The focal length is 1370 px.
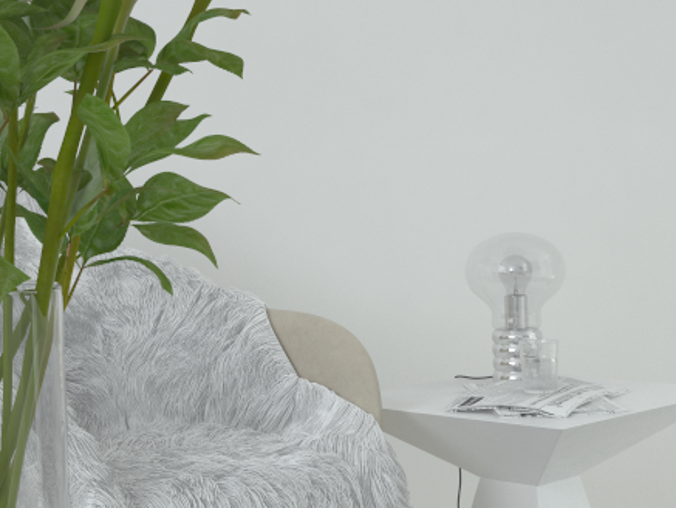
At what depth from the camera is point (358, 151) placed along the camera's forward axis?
323 cm

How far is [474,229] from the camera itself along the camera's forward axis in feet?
10.9

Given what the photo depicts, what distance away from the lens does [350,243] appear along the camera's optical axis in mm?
3225

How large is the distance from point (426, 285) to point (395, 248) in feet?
0.39

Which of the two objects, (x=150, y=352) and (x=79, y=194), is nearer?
(x=79, y=194)

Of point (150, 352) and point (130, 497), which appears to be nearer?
point (130, 497)

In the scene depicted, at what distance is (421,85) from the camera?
3278 millimetres

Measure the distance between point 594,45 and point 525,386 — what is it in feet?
4.61

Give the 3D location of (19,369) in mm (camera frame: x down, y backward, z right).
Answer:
(50, -599, -140)

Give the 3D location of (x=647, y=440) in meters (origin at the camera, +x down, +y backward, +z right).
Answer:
(0.47, -3.52, 0.79)

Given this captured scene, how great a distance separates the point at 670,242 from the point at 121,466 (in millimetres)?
1967

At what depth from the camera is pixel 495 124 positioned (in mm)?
3348

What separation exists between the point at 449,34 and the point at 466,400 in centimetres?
131

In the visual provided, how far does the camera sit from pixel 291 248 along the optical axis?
3176mm

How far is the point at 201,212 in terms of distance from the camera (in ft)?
2.29

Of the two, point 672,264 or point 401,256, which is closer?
point 401,256

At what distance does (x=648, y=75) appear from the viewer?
11.5 feet

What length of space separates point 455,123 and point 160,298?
1127 mm

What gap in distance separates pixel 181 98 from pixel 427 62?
2.01ft

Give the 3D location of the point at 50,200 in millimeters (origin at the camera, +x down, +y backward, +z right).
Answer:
(-23, -593, -125)

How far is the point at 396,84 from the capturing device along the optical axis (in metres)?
3.26

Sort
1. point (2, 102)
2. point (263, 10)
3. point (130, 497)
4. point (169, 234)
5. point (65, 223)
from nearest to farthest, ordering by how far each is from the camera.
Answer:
point (2, 102)
point (65, 223)
point (169, 234)
point (130, 497)
point (263, 10)

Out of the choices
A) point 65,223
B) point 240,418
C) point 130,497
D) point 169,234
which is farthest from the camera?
point 240,418
